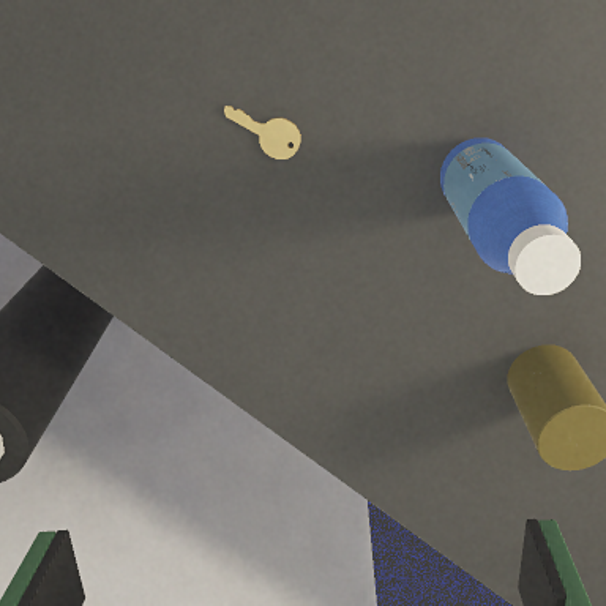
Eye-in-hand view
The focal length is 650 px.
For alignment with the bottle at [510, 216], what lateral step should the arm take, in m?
Right 0.091 m
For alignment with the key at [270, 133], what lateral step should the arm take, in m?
Left 0.035 m
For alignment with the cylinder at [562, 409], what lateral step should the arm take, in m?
Right 0.152 m
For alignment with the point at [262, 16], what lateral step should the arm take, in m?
Left 0.036 m
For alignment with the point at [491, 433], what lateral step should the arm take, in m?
Right 0.130 m
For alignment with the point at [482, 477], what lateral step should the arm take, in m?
Right 0.126 m
